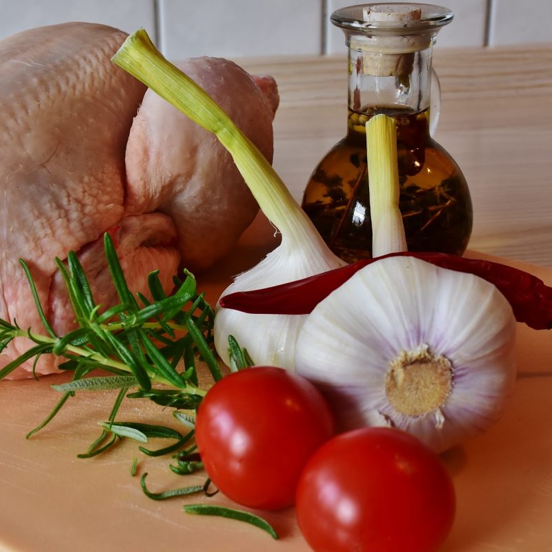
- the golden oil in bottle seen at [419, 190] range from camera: 492 mm
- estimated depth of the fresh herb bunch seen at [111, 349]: 416 mm
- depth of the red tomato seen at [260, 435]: 370 mm
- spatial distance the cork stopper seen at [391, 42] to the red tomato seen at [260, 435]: 170 mm
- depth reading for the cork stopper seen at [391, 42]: 471 mm
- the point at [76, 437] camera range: 429 mm
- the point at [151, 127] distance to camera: 479 mm
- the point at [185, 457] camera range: 407 mm
